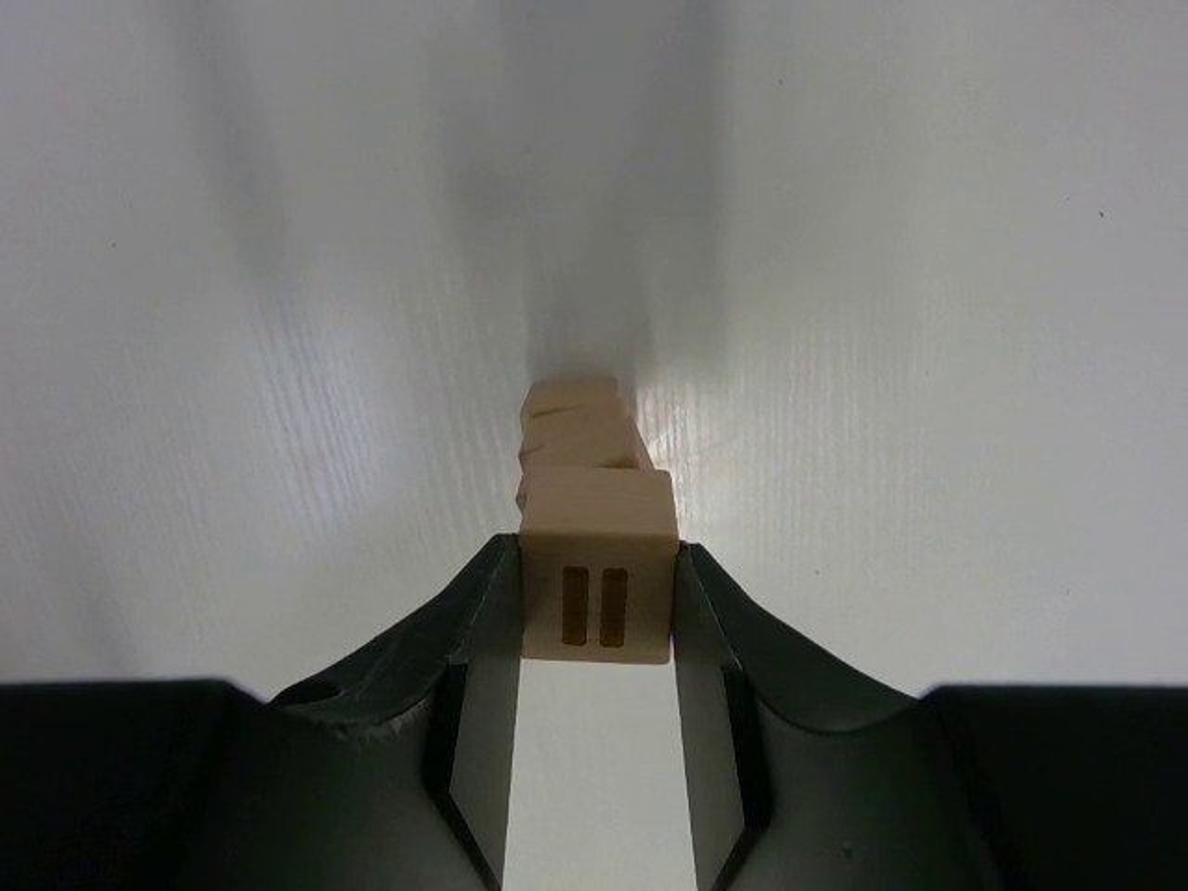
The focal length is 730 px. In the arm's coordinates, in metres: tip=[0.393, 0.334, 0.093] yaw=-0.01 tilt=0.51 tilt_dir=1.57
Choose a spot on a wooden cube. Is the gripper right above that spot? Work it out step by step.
Wooden cube: at (600, 539)
Spot straight below the gripper: (594, 560)
Offset right in the picture ~ 0.002 m
Offset up in the picture ~ 0.010 m
Picture right, in the arm's axes = (cos(yaw), sin(yaw)) = (cos(-0.01), sin(-0.01)) = (1.000, -0.010)
Picture up, in the arm's axes = (-sin(yaw), cos(yaw)) = (0.010, 1.000)
Move = offset right * picture right + offset up * picture up = 0.002 * (1.000, -0.010) + 0.010 * (0.010, 1.000) = (0.002, 0.010) m
New position = tip + move = (0.393, 0.334) + (0.002, 0.010) = (0.395, 0.344) m
Length of the move = sqrt(0.002**2 + 0.010**2) = 0.010 m
Lined up (within 0.02 m)? 0.010 < 0.02, so yes
